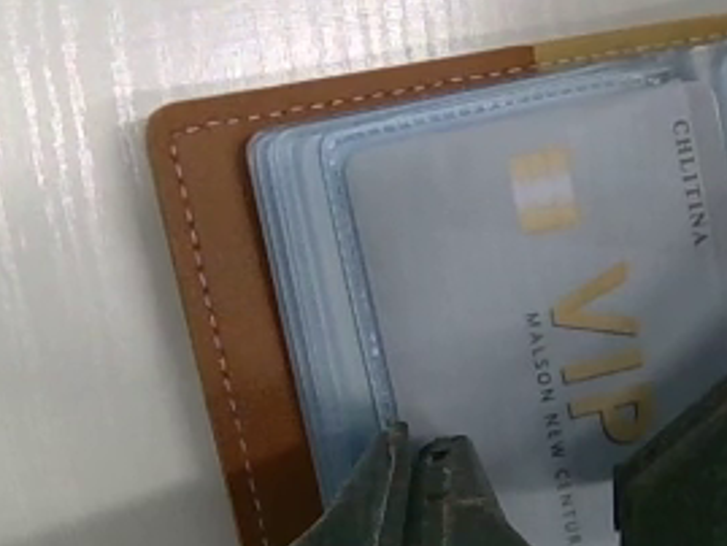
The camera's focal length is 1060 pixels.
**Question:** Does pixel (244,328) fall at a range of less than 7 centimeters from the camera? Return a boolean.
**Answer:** False

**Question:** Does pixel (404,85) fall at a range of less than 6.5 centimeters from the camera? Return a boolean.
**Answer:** False

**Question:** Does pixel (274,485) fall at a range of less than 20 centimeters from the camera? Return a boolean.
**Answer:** True

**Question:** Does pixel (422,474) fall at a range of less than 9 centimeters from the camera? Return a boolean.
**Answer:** False

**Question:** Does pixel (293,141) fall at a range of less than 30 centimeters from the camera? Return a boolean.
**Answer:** True

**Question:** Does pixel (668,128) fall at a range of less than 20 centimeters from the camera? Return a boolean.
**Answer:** True

